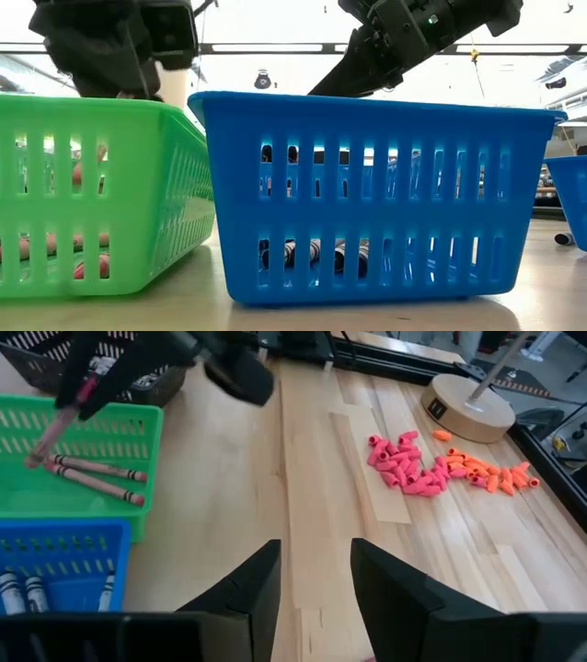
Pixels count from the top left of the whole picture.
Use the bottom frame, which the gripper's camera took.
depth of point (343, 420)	41cm
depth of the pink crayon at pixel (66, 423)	18cm
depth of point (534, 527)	36cm
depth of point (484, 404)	46cm
